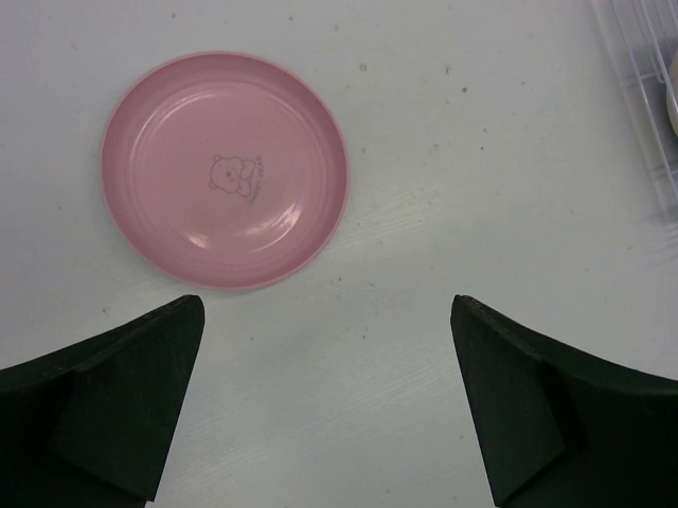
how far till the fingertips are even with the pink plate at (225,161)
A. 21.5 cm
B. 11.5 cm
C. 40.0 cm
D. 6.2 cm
A. 21.5 cm
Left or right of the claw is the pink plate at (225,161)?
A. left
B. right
A. left
